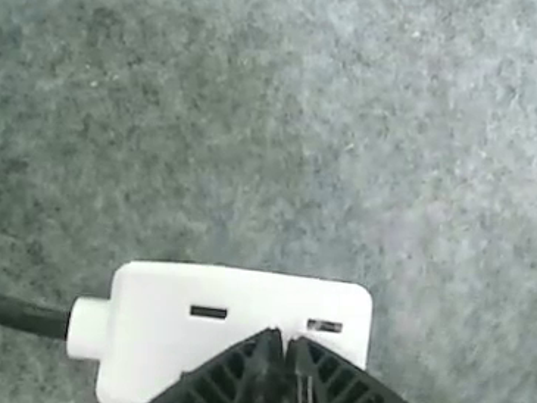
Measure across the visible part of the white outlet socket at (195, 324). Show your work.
True size ≈ 6.2 cm
Endpoints: (66, 350), (368, 291)
Size in the image = sqrt((368 - 66)^2 + (350 - 291)^2) = 308 px
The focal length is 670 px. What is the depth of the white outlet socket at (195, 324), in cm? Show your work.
Distance = focal length * true size / size in the image = 670 * 6.2 / 308 = 13.5 cm
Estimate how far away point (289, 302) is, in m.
0.137
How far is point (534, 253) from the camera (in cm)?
15.5
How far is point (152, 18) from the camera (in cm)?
14.8
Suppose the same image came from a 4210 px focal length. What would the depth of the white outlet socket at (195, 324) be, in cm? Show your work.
Distance = focal length * true size / size in the image = 4210 * 6.2 / 308 = 84.7 cm
